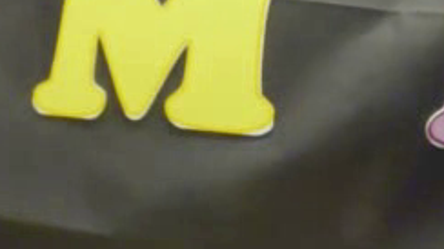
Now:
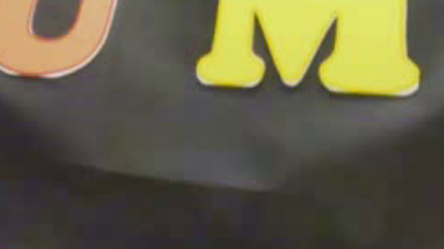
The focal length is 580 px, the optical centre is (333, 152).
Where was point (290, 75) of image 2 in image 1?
[133, 107]
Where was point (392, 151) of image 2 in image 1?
[241, 194]
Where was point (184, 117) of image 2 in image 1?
[19, 149]
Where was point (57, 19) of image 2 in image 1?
out of view
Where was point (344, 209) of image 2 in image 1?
out of view
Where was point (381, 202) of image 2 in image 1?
[227, 248]
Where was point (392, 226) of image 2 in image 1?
out of view
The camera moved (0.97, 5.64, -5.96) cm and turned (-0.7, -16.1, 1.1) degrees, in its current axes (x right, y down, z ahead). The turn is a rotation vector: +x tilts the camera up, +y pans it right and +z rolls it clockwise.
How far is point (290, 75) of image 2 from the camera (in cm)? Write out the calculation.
In image 1: (133, 107)
Lens distortion: too large to triangulate
Depth by eye ≈ 87.2 cm
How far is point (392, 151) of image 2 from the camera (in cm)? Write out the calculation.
In image 1: (241, 194)
Lens distortion: too large to triangulate
Depth by eye ≈ 84.3 cm
